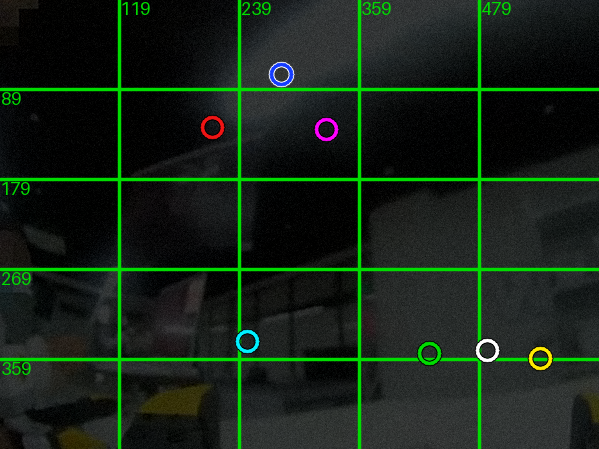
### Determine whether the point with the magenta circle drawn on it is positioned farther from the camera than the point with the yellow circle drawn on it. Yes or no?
yes

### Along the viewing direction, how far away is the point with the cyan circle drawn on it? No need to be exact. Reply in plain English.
Approximately 17 ft.

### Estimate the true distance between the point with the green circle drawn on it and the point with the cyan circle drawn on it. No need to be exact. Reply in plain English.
Just about 12 ft.

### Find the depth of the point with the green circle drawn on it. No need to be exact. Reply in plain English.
Roughly 8 ft from the viewpoint.

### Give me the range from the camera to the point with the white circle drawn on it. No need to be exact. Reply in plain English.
That's 7 ft.

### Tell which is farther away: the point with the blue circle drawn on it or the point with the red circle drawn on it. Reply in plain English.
I'd go with the point with the red circle drawn on it.

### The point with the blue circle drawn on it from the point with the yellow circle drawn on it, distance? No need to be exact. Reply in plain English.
Straight line: 10 ft.

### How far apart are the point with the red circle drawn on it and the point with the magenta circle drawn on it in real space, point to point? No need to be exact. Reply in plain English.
Somewhere around 3 ft.

